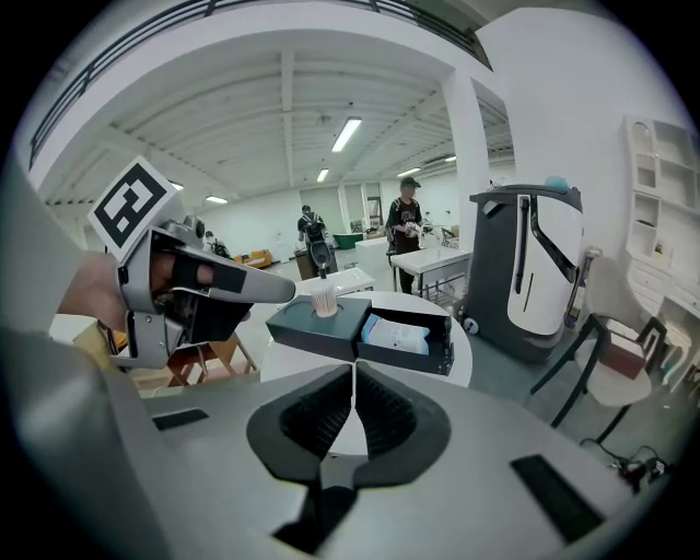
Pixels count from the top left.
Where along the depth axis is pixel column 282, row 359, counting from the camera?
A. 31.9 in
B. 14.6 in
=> B
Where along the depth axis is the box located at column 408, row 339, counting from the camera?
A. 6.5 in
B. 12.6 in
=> B
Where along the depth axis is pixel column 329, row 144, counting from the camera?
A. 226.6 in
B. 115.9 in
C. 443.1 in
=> B
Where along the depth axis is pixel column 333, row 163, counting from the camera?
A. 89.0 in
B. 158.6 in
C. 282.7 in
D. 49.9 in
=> B
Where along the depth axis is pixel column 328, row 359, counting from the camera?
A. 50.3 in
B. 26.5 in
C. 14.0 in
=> C
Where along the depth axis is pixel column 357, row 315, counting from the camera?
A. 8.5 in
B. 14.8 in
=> B
